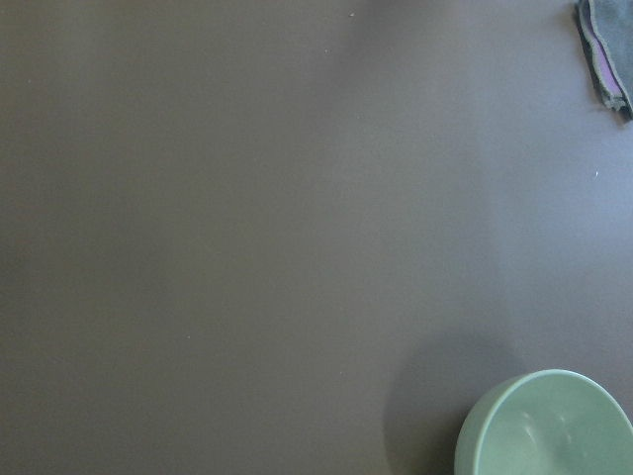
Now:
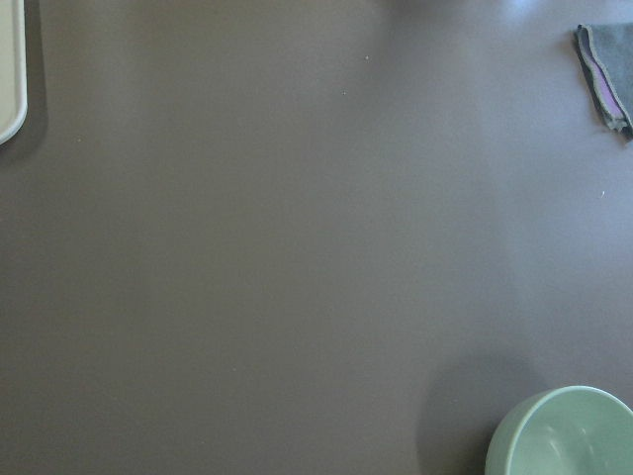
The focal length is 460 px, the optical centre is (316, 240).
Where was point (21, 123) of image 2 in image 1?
out of view
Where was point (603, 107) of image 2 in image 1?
[602, 84]
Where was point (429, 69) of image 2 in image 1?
[419, 32]
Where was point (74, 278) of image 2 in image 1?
[18, 231]
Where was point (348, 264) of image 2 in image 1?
[320, 232]
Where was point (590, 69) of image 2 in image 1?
[590, 44]
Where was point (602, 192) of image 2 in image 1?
[595, 173]
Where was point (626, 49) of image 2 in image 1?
[629, 26]
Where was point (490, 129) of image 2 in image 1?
[480, 99]
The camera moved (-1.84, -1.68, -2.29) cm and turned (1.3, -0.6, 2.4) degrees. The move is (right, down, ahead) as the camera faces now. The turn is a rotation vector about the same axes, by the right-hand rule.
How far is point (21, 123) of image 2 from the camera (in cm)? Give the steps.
Match in image 1: out of view, so can't triangulate
Depth ≈ 30.6 cm
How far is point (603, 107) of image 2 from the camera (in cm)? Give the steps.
Match in image 1: (602, 84)
Lens distortion: small
With the camera's turn undone = (602, 84) rotated by (-1.3, 0.6, -2.4) degrees = (600, 83)
Disparity in y = 83 - 107 = -24 px
Pixels from centre = 83 - 240 = -157 px
Depth = (focal length × move down - pixels from centre × move ahead) / disparity = (460 × (-1.68) - (-157) × (-2.29)) / (-24) = (-772.8 - 359.53) / (-24) = -1132.33 / (-24) = 47.2 cm
